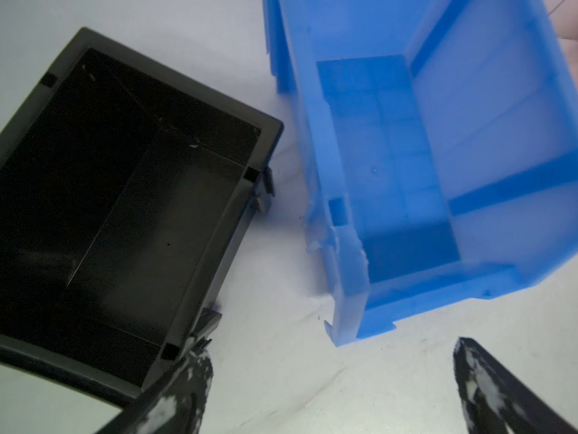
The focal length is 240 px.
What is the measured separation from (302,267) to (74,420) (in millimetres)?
183

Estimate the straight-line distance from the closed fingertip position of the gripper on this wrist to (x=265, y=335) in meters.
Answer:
0.11

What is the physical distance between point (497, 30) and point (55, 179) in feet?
0.94

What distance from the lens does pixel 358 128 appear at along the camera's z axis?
22.6 centimetres

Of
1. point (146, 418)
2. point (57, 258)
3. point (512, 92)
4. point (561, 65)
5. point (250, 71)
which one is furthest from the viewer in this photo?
point (250, 71)

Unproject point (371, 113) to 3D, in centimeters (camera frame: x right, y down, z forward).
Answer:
(8.2, -9.4, 22.9)

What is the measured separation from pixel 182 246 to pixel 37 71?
0.18 m

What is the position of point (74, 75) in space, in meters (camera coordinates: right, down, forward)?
(-0.114, -0.072, 0.148)

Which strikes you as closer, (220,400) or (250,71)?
(220,400)

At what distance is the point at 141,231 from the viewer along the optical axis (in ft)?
0.67

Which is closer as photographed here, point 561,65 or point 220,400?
point 561,65

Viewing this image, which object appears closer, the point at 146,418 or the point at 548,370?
the point at 146,418

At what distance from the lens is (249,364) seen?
7.59 inches

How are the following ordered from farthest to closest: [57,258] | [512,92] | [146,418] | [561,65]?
[57,258]
[512,92]
[561,65]
[146,418]

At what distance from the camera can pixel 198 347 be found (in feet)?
0.46

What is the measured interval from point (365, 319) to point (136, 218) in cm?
18.5

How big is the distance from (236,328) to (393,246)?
14.7 cm

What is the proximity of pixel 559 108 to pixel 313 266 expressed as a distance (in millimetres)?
183

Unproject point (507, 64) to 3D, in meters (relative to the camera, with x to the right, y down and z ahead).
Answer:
(0.142, -0.093, 0.142)

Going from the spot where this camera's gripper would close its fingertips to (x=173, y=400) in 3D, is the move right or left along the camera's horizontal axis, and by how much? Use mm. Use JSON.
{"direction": "left", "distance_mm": 47}

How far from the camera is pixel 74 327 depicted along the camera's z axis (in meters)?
0.18

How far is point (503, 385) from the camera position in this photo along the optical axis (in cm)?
6.3

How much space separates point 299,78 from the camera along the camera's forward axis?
118 mm

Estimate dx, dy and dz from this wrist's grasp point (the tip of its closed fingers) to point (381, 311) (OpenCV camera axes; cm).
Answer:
(4.8, 0.6, 5.5)

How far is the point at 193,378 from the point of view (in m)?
0.09

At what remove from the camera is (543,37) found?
122mm

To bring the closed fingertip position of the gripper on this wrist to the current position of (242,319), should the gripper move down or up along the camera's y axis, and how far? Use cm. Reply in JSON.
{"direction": "down", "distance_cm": 2.5}
